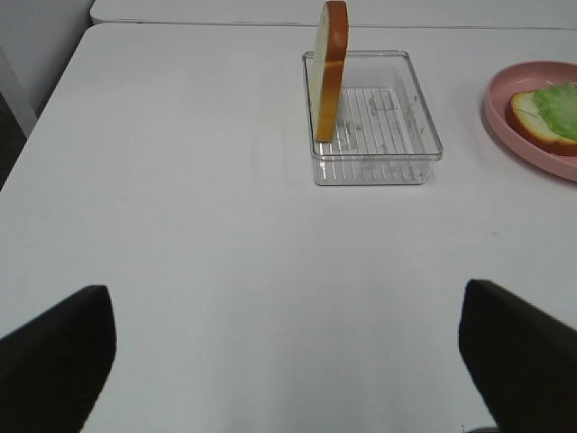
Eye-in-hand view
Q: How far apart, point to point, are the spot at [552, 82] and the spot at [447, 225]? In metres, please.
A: about 0.301 m
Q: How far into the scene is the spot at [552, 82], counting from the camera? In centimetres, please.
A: about 59.5 cm
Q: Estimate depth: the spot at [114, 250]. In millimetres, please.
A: about 422 mm
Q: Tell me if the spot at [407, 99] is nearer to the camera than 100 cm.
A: yes
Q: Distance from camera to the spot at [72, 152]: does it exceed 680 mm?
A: no
